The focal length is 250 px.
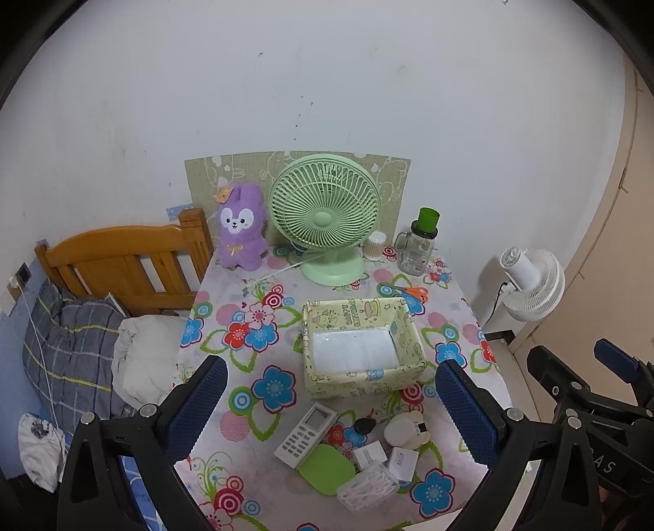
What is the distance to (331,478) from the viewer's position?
31.2 centimetres

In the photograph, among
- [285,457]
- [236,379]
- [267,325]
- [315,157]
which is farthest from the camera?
[267,325]

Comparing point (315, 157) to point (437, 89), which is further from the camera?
point (437, 89)

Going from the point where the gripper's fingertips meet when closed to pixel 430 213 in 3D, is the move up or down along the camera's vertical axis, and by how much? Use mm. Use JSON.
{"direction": "up", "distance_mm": 213}

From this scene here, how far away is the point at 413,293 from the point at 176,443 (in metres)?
0.63

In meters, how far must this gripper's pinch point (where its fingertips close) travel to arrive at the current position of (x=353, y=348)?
0.38

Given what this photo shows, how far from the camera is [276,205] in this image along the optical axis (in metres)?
0.46

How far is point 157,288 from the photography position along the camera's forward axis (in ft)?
2.61

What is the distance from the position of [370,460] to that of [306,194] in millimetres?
459

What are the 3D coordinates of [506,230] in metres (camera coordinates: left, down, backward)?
(-0.673, -0.210, -0.768)

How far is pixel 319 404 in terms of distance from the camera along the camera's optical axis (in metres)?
0.40

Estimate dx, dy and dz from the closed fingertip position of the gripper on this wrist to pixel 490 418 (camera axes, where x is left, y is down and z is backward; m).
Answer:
(-0.055, 0.010, 0.067)

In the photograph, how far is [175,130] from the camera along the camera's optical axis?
0.45 meters

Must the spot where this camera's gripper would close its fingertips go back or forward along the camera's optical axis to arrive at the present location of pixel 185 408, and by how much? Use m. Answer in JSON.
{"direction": "back", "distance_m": 0.059}

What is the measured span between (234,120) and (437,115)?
0.51 meters

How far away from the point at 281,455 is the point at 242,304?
1.167 feet

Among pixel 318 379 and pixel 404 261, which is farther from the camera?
pixel 404 261

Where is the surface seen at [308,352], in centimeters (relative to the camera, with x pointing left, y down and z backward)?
(3.3, 10.5, -38.4)

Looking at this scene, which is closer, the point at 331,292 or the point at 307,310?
the point at 307,310

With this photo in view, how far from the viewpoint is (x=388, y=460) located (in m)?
0.33

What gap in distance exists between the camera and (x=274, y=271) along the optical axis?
658mm

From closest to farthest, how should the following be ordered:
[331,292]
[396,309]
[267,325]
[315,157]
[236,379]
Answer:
[315,157], [236,379], [396,309], [267,325], [331,292]

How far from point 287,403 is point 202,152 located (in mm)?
613

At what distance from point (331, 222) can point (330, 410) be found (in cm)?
33.5

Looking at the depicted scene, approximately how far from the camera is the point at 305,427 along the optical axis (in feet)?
1.19

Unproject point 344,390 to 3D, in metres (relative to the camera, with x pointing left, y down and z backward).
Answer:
(-0.024, 0.174, -0.393)

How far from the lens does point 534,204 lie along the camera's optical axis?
685 millimetres
